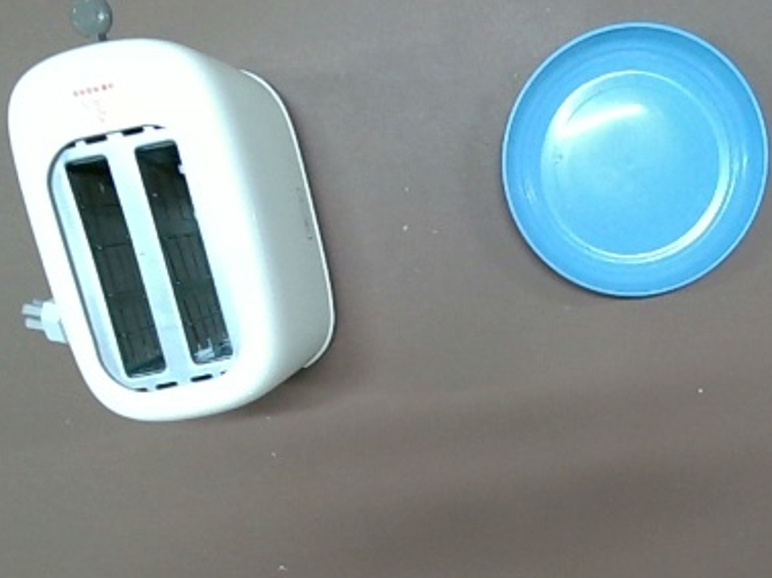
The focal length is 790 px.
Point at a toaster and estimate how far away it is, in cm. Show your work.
Pixel: (158, 152)
Edge pixels: (155, 41), (188, 417)
Apparent size = √((188 - 155)² + (417 - 41)²) = 377 px
True size ≈ 21.6 cm
Depth = focal length × true size / apparent size = 790 × 21.6 / 377 = 45.3 cm
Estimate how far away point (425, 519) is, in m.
0.662
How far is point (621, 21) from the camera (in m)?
0.589
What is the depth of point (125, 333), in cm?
49.1
